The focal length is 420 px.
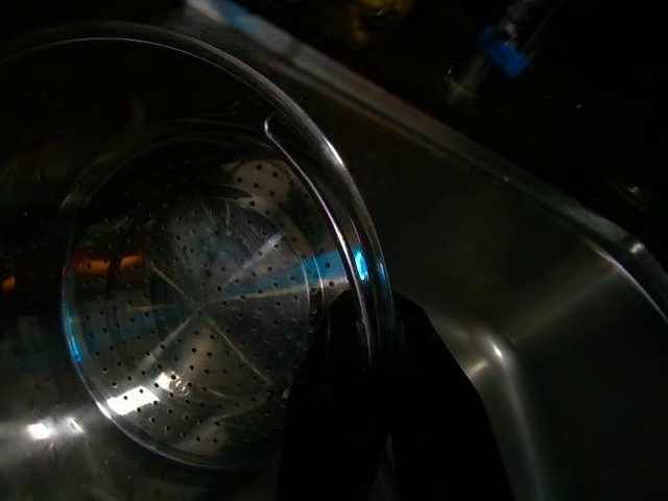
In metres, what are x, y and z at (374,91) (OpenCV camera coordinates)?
(0.032, -0.128, 0.354)

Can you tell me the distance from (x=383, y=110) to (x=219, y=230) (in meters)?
0.253

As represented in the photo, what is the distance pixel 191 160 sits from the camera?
13.5 centimetres

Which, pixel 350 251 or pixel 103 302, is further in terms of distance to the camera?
pixel 103 302

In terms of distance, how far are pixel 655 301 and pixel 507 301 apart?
12.9 centimetres

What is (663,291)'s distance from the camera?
39.5cm

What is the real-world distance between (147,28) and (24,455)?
5.21 inches

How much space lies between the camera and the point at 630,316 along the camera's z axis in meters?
0.393

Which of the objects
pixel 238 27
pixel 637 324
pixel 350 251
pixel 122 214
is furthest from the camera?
pixel 637 324

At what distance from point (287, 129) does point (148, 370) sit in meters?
0.110

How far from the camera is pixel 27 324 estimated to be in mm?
140

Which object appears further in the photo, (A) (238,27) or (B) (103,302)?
(A) (238,27)

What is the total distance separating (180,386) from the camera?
0.146 m

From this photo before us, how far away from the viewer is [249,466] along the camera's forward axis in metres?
0.133

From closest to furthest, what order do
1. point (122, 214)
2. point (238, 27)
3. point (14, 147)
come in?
point (14, 147) → point (122, 214) → point (238, 27)

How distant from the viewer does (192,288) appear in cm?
14.3

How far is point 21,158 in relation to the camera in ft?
0.400

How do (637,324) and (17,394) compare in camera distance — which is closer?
(17,394)

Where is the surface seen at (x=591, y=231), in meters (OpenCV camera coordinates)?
(0.248, -0.011, 0.407)

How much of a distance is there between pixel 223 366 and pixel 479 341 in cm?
39.0

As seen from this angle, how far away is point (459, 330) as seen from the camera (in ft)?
1.554

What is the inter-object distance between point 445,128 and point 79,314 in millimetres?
320

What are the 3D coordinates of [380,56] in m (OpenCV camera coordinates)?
(0.039, -0.164, 0.370)
